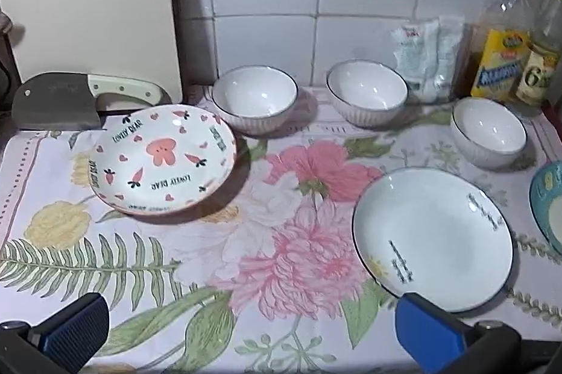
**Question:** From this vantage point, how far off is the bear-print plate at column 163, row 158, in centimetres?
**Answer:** Around 60.5 centimetres.

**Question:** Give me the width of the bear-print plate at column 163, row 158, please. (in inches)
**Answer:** Close to 7.7 inches.

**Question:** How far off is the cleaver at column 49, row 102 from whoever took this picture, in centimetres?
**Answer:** The cleaver at column 49, row 102 sits about 63.0 centimetres away.

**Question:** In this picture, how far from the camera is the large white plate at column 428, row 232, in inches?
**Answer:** About 20.3 inches from the camera.

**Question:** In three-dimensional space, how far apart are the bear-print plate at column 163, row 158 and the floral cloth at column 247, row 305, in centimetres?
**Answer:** The distance is about 24.2 centimetres.

